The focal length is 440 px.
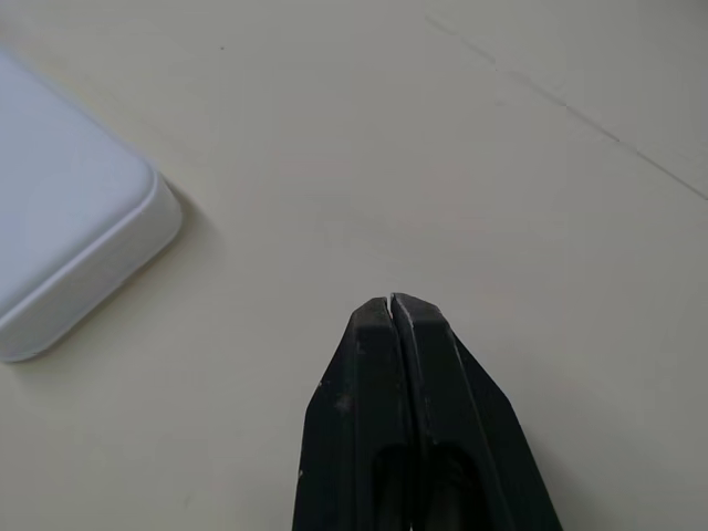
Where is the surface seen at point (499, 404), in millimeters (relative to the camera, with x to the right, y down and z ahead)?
(22, 20, 64)

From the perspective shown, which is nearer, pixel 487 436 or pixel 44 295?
pixel 487 436

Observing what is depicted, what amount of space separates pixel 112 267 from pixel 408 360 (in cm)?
10.5

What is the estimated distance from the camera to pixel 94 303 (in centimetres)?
13.6

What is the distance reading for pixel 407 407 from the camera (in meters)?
0.063

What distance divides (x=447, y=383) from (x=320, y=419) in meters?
0.019

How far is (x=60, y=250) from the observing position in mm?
119

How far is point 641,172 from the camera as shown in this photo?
172 millimetres

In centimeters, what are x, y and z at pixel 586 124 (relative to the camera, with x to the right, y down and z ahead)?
(10.1, -6.0, 18.3)

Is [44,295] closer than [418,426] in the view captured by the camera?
No

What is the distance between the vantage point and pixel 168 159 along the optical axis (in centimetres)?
16.7

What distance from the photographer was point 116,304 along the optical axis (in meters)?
0.142

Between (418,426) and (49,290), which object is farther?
(49,290)

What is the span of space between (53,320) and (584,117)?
0.213 meters

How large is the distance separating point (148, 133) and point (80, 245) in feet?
0.235

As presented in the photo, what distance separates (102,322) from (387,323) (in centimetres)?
10.7

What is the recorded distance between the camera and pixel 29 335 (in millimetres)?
125

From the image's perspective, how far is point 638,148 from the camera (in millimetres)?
178

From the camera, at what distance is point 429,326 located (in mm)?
73

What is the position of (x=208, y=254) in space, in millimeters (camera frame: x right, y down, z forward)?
(-48, -4, 149)
